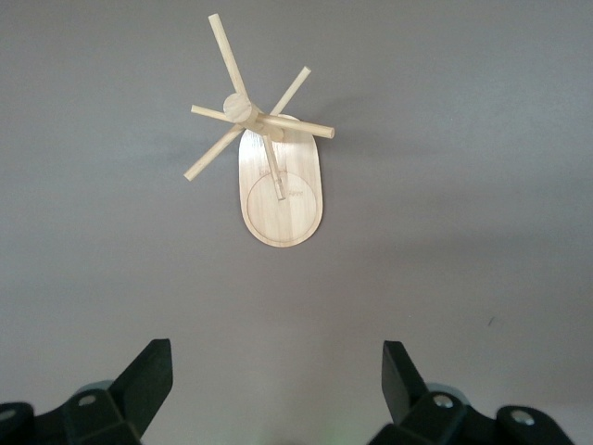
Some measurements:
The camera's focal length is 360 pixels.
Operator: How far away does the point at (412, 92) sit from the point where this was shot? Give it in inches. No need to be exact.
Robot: Around 23 inches.
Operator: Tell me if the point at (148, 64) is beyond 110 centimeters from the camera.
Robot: no
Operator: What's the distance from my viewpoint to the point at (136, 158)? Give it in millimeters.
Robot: I'd say 610 millimeters.
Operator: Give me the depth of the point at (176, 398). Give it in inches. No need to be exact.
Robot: That's 27 inches.
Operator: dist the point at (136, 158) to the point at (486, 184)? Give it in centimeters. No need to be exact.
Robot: approx 59 centimeters
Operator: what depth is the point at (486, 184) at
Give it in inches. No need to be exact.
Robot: Roughly 24 inches from the viewpoint.
